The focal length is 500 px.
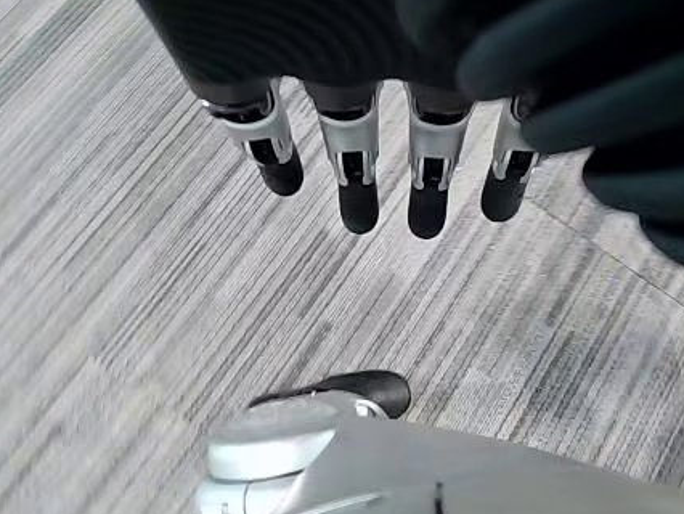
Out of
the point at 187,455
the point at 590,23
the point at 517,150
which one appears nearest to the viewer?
the point at 590,23

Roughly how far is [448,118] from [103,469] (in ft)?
1.831

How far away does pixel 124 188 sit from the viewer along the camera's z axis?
60.6 cm

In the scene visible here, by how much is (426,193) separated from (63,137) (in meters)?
0.570

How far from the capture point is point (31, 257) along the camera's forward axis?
0.592 meters

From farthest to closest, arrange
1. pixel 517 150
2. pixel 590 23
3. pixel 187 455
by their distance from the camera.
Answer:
pixel 187 455
pixel 517 150
pixel 590 23

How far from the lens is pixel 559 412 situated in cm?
54.9

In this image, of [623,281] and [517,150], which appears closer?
[517,150]

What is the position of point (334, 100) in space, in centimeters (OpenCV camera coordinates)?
(-0.1, -3.6, 12.0)

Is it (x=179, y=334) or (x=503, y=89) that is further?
(x=179, y=334)

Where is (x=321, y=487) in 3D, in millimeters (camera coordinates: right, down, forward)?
(-9, 102, 216)

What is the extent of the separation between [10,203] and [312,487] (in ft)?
1.771

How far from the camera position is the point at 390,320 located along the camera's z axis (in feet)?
1.879

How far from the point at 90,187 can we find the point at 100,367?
200mm

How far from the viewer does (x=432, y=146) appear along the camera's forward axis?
0.146m

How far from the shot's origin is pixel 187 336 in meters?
0.574

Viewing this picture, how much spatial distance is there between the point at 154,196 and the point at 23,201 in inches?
5.39

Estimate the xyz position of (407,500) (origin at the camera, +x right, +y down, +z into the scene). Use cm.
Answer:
(2.5, 9.2, 18.2)

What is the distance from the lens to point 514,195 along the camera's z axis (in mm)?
157

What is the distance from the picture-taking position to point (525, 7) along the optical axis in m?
0.061

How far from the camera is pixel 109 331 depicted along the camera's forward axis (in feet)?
1.888

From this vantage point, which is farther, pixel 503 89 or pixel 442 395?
pixel 442 395

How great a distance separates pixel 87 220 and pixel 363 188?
509 mm
